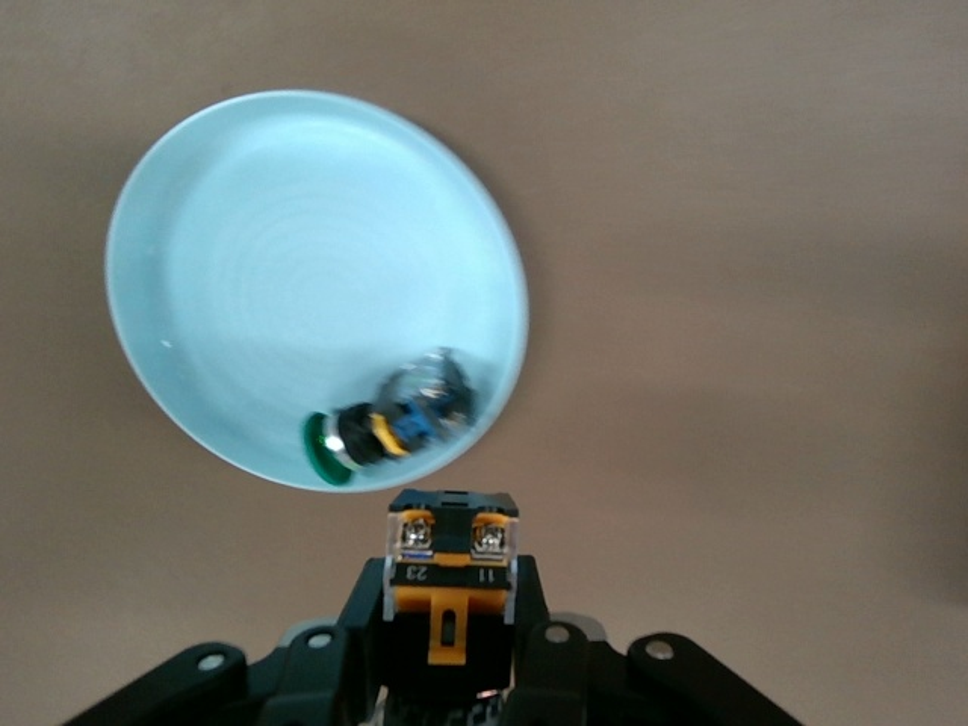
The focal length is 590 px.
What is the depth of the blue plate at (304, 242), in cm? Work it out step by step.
Physical size ≈ 18.5 cm
Opposite edges: (163, 137), (471, 445)
Apparent size = sqrt((471 - 163)^2 + (445 - 137)^2) = 436 px
Depth = focal length * physical size / apparent size = 590 * 18.5 / 436 = 25.0 cm
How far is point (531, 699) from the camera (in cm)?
9.0
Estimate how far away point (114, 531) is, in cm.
33.2
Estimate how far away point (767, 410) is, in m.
0.294
